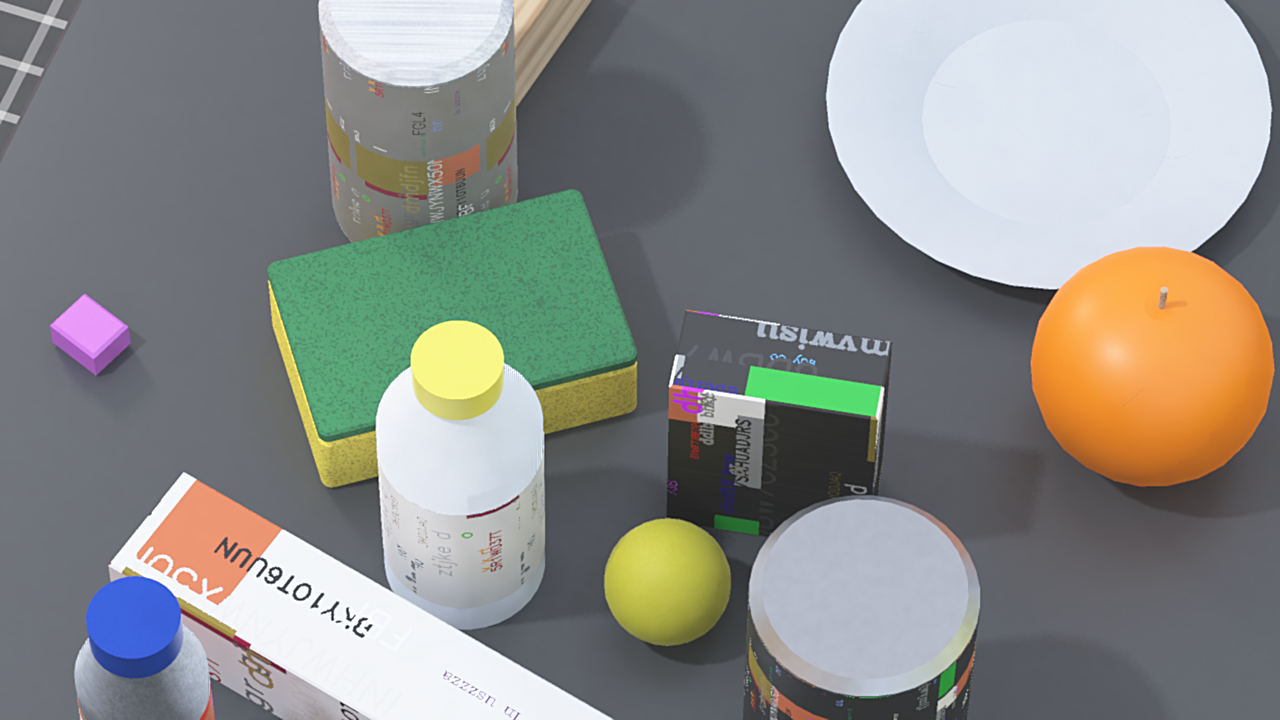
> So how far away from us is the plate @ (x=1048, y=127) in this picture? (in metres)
2.01 m
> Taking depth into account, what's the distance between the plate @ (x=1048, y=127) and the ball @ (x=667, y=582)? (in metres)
0.25 m
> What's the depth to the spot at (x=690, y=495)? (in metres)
1.91 m
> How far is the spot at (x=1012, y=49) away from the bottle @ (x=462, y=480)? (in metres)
0.32 m
